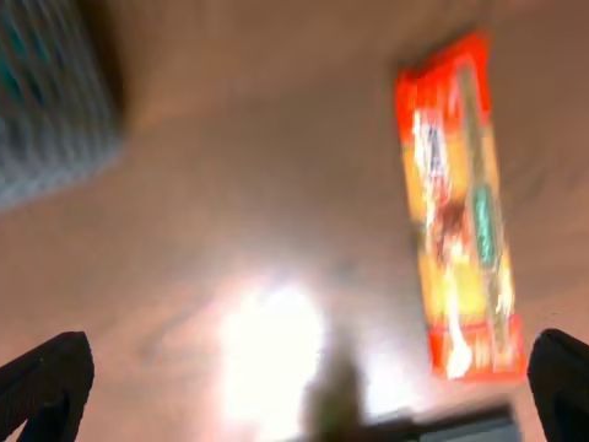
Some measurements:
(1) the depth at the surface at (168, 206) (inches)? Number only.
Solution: 16.5
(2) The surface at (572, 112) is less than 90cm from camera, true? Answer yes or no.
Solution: Yes
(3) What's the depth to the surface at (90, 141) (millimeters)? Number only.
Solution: 332
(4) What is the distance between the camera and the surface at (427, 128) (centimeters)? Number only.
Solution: 34.7
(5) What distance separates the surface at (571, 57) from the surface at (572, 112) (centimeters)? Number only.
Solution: 5.1
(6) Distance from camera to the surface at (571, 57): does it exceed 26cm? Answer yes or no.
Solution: Yes
